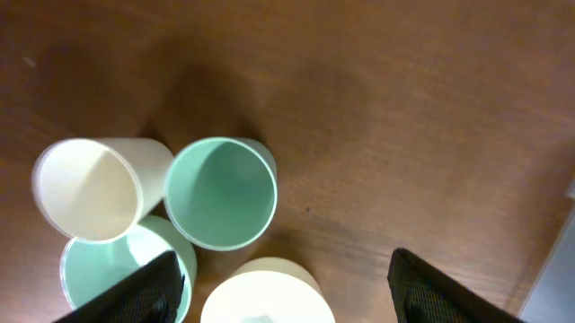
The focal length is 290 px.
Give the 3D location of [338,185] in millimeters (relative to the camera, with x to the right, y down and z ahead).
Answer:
(45, 21, 270)

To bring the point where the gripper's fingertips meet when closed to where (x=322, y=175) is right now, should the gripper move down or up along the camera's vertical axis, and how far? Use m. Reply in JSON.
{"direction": "up", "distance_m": 0.022}

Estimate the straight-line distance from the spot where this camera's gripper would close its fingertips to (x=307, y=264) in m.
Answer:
0.204

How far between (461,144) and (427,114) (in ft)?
0.135

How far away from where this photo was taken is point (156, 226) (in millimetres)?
260

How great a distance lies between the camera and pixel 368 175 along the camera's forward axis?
0.266 meters

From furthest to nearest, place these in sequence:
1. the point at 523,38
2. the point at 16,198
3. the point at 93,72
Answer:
the point at 16,198 > the point at 93,72 > the point at 523,38

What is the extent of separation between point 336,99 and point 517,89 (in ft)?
0.492

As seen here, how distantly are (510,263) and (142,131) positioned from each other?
36.9cm

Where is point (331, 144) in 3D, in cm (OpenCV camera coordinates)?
(3.8, -1.6, 26.3)

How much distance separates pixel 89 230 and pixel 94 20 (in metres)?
0.185

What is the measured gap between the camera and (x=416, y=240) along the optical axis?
0.274 metres

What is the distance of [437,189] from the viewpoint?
0.863 feet

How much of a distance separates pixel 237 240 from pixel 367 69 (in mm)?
174

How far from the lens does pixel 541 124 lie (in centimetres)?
24.5

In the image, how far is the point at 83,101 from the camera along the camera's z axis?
0.900 ft

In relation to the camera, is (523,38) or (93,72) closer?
(523,38)

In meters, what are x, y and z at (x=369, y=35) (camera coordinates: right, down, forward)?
(0.067, -0.106, 0.242)

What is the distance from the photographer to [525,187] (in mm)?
256

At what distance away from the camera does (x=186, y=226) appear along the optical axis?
0.206m

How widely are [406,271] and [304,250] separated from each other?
0.686ft

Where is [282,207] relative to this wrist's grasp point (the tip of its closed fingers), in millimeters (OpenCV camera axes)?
(-5, 10, 183)

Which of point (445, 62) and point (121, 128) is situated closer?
point (445, 62)

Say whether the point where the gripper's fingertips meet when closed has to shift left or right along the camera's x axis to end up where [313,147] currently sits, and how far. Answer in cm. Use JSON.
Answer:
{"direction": "right", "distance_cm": 2.3}

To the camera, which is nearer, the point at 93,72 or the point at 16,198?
the point at 93,72

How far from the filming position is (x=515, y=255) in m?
0.269

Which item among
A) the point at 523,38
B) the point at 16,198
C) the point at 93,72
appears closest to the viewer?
the point at 523,38
